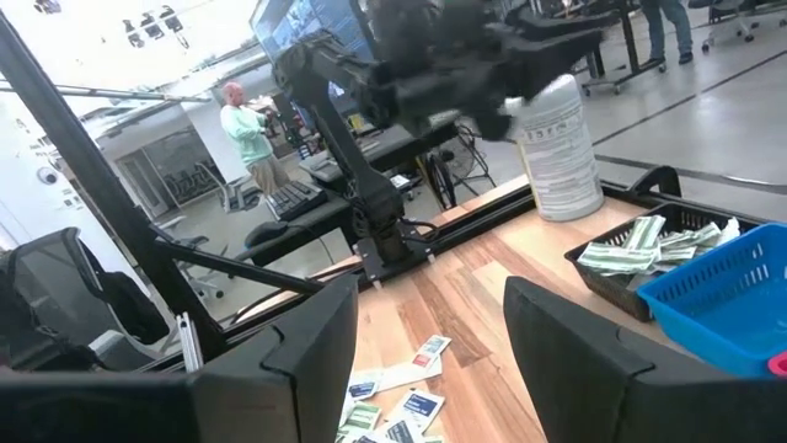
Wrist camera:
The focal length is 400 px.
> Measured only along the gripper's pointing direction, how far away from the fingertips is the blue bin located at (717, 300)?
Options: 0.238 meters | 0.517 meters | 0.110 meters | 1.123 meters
0.238 meters
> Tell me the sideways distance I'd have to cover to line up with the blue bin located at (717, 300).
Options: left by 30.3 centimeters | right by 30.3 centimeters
right by 30.3 centimeters
